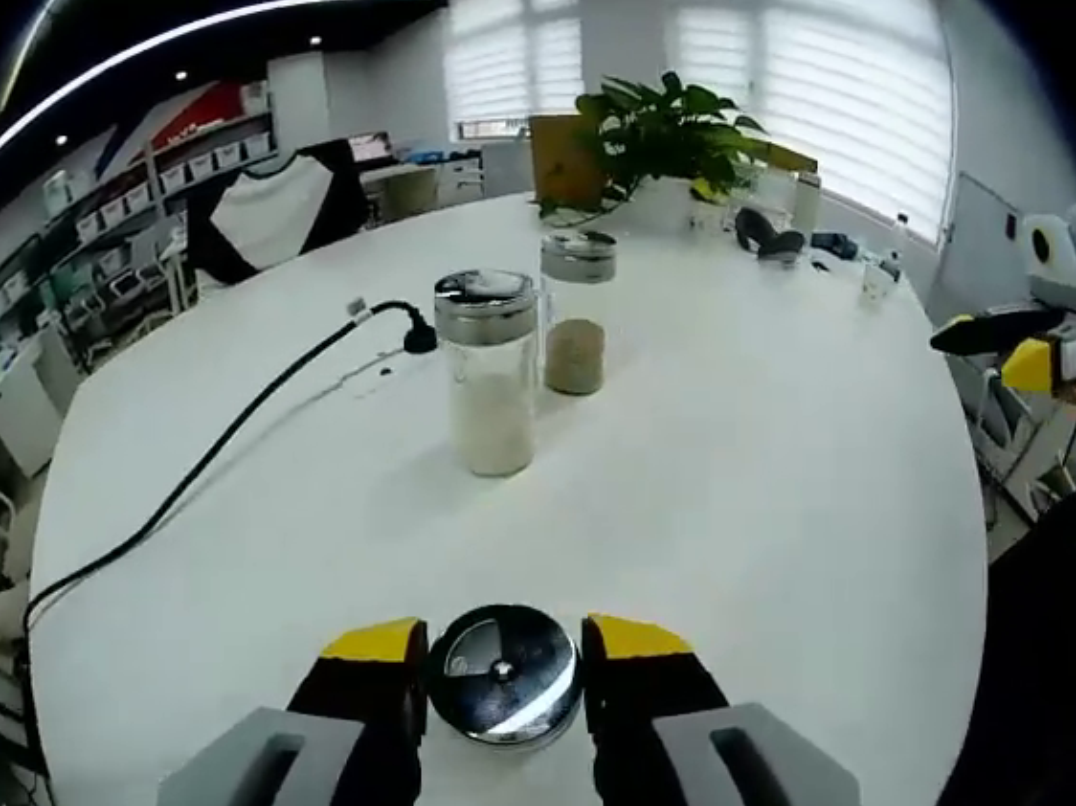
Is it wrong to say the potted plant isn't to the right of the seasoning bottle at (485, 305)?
Yes
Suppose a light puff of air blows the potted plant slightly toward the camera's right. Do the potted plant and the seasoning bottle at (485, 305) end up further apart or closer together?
Further apart
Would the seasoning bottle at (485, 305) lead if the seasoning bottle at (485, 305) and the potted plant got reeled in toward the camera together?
Yes
